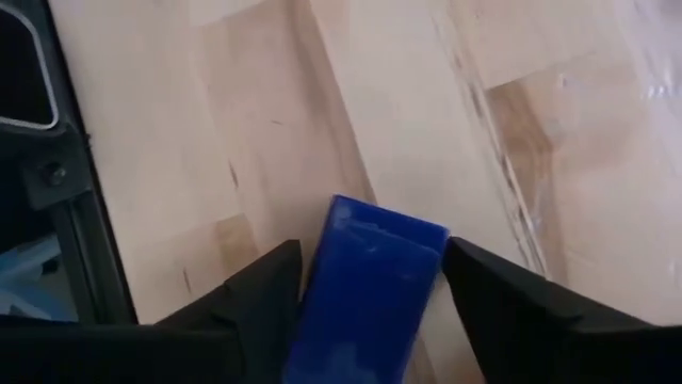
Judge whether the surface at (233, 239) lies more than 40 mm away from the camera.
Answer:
yes
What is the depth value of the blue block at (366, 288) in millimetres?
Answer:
88 mm
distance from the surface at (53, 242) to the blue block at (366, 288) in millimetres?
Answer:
99 mm
